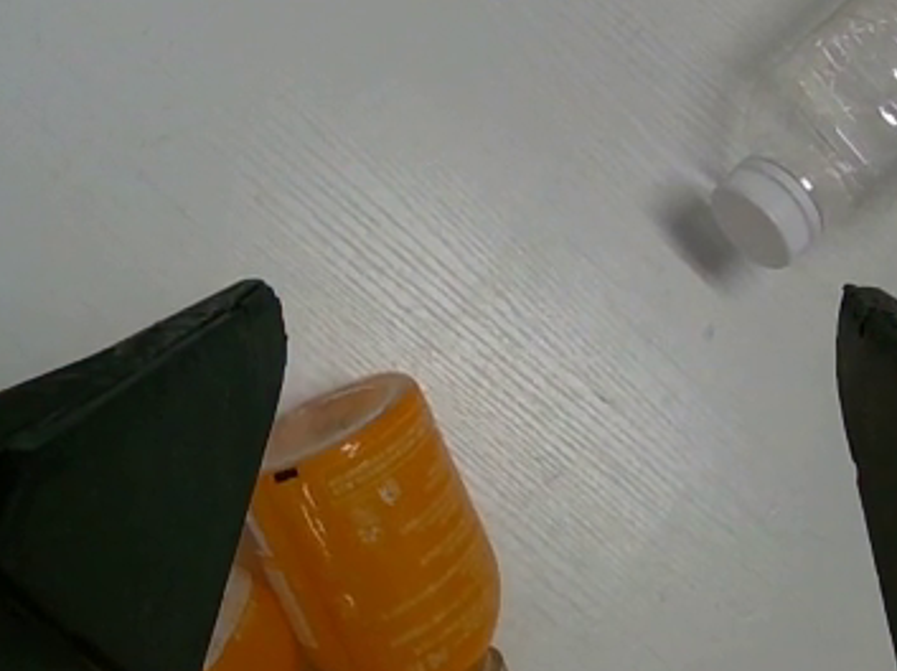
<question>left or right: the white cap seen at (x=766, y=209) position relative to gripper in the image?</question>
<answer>right</answer>
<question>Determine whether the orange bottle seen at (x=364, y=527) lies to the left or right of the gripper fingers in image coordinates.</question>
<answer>left</answer>
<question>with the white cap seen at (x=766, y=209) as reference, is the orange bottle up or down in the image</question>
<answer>down</answer>
